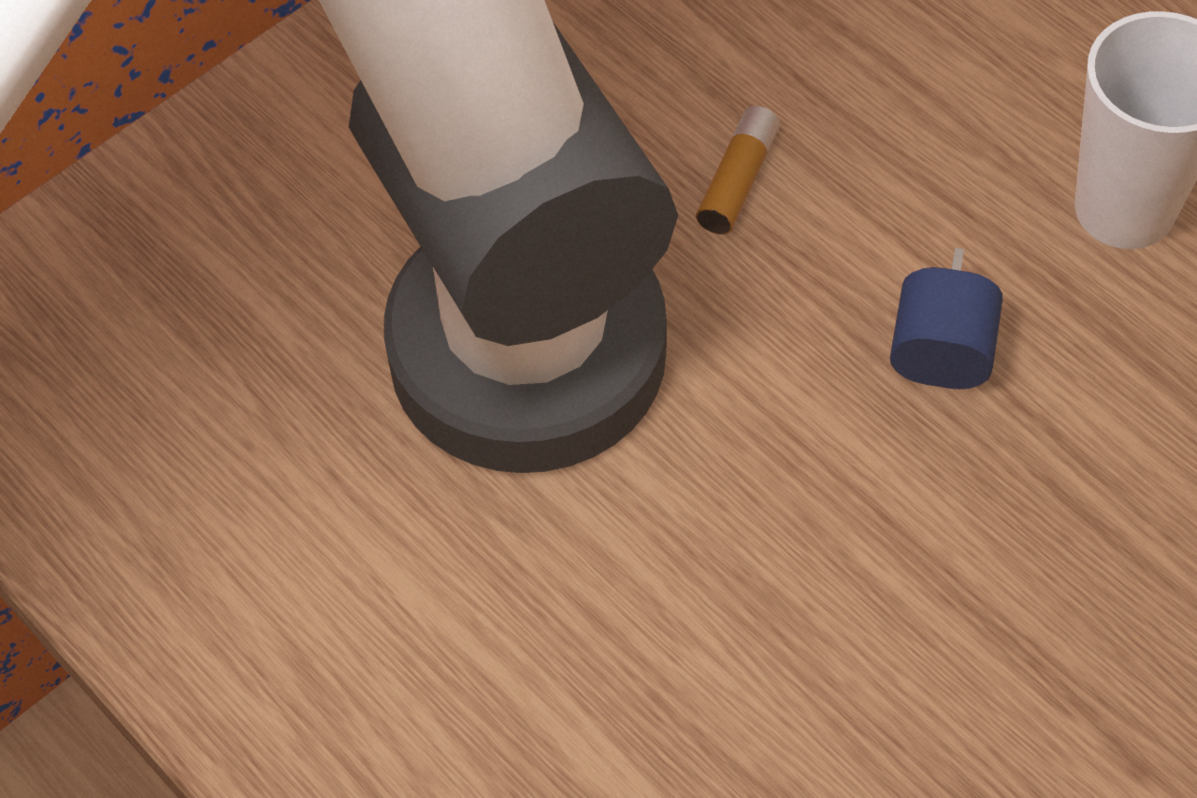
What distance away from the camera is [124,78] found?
1.23 metres

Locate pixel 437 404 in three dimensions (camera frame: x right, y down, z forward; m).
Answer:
(-0.069, 0.002, 0.971)

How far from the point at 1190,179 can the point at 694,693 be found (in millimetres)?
318

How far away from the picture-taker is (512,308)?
0.89 m

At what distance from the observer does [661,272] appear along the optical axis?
1.05m

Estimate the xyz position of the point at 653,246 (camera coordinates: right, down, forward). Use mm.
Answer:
(22, -61, 901)

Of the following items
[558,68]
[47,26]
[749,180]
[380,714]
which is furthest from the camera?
[749,180]

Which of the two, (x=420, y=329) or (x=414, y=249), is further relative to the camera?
(x=414, y=249)

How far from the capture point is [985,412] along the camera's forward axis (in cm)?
100.3

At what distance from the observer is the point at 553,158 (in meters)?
0.85

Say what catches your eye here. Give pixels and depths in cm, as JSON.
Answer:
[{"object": "battery", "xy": [738, 170], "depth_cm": 105.3}, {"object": "cup", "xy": [1128, 151], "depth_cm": 97.8}]

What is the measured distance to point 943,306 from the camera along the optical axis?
0.98 meters

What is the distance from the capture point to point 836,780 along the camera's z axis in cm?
91.6

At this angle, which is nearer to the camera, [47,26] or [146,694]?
[47,26]

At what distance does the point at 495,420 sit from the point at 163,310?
18.0 centimetres

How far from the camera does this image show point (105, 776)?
5.165 feet

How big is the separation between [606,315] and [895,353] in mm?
128

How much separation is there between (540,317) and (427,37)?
16.9 cm
